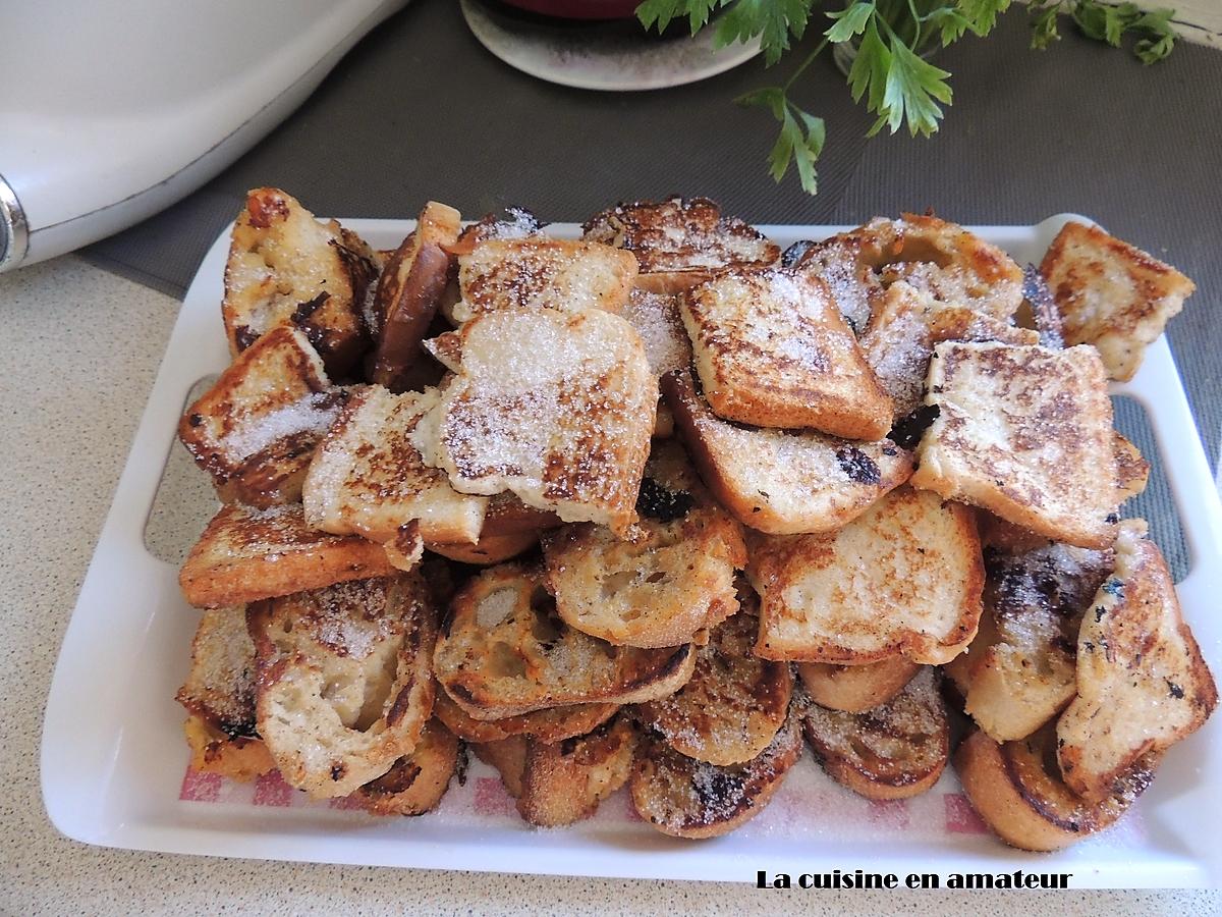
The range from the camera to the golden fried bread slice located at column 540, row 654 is 44.0 centimetres.
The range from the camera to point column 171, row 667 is 47.1 centimetres.
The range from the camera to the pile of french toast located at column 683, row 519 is 43.4 centimetres.
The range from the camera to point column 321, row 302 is 47.9 centimetres.
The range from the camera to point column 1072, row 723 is 42.2 centimetres.
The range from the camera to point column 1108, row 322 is 49.4 centimetres.
